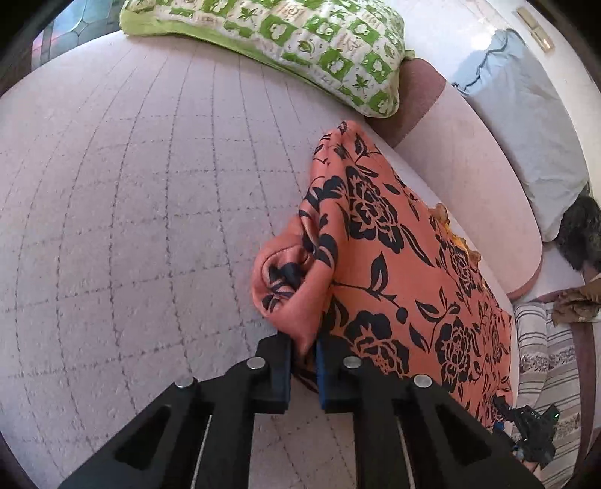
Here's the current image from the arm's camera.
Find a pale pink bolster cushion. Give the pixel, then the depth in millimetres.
<470, 169>, 374 mm
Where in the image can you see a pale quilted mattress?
<132, 226>
